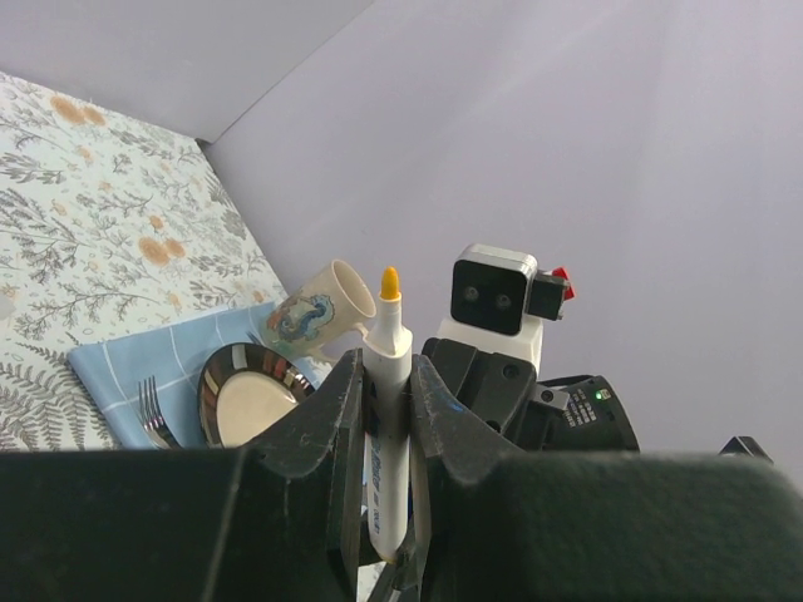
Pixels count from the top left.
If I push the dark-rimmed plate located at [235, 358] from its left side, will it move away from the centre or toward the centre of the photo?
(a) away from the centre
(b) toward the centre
(b) toward the centre
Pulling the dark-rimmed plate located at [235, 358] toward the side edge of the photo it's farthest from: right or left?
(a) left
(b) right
(b) right
